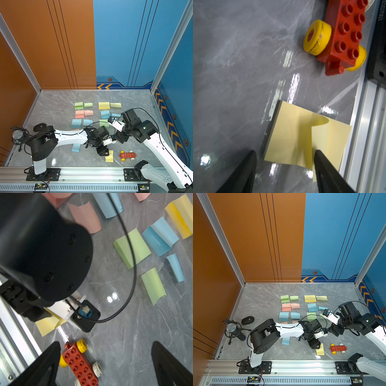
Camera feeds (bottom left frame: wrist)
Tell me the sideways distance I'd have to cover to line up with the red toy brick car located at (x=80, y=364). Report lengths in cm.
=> From here, 5.9 centimetres to the left.
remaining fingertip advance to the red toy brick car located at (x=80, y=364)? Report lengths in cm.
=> I'd say 8.4 centimetres.
